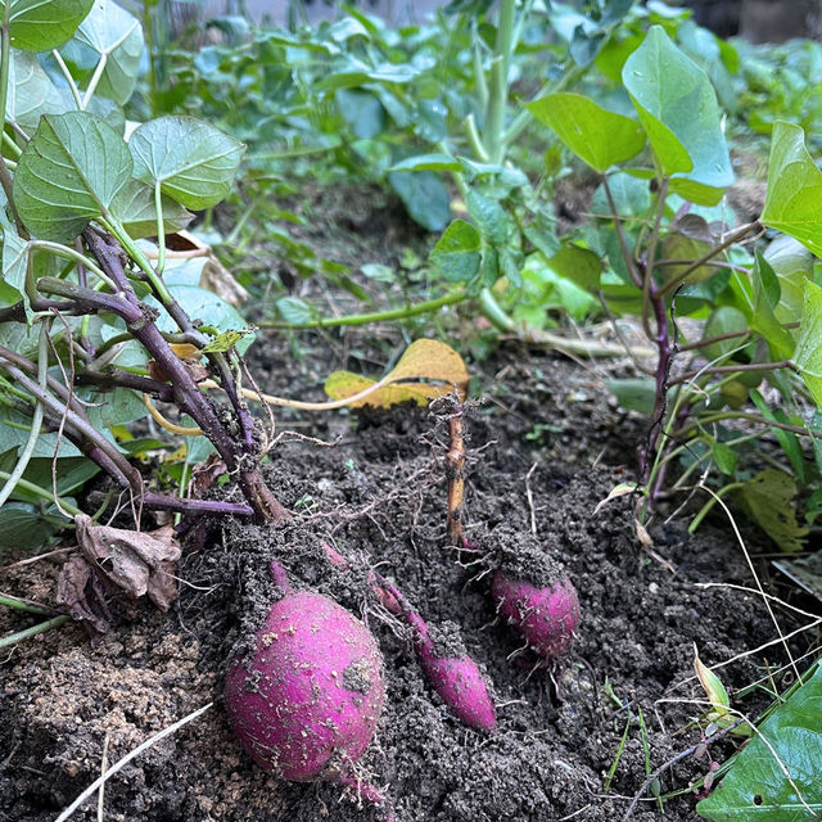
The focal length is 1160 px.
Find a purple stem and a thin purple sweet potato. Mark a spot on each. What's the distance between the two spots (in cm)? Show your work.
Purple stem: pixel (660, 382), depth ≈ 77.7 cm
Thin purple sweet potato: pixel (538, 612), depth ≈ 68.0 cm
Gap in the image plane ≈ 16.5 cm
Depth gap = 77.7 - 68.0 = 9.7 cm
Straight-line distance = √(gap in the image plane² + depth gap²) = √(16.5² + 9.7²) = 19.1 cm
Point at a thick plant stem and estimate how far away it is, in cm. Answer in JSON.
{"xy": [185, 382], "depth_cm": 62.6}
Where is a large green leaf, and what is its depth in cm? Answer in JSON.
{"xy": [680, 118], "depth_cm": 76.9}
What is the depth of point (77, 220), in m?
0.613
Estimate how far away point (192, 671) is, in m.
0.636
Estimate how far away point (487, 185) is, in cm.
88.8
